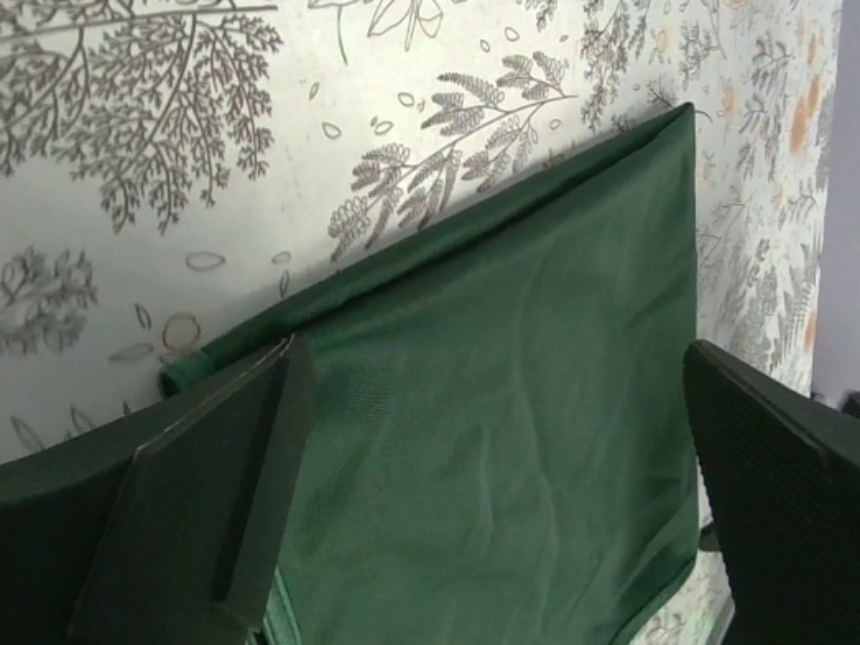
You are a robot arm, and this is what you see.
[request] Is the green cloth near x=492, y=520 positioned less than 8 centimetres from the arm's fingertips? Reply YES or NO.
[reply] NO
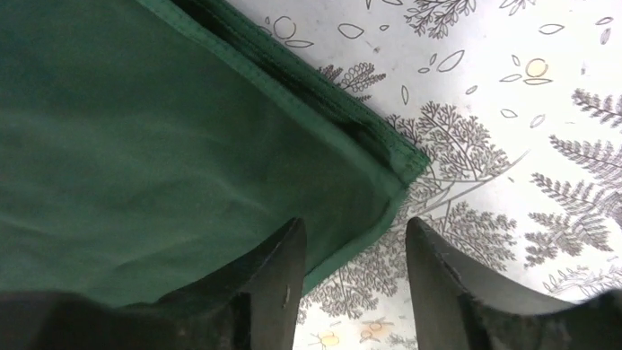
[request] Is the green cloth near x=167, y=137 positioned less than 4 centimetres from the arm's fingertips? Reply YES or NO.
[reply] NO
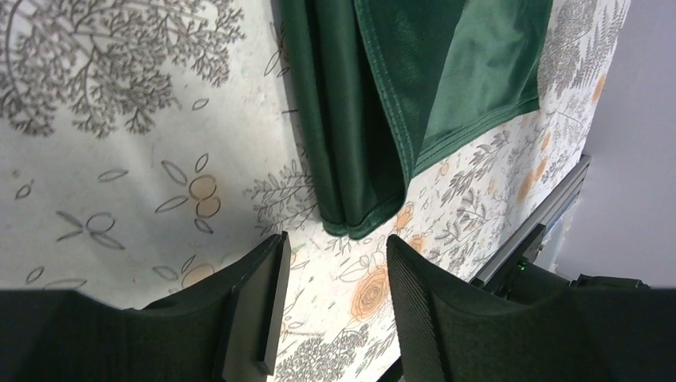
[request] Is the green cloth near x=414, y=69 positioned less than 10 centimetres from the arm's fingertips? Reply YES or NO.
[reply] YES
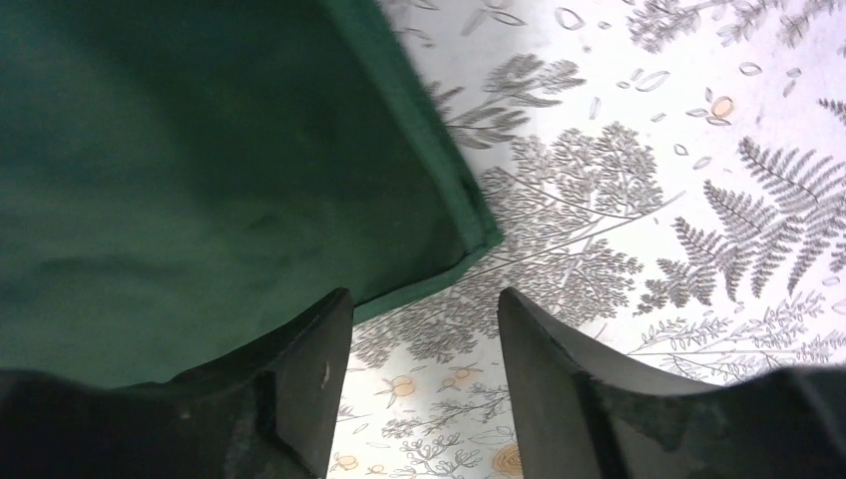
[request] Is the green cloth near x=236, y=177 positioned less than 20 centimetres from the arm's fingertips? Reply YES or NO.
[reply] YES
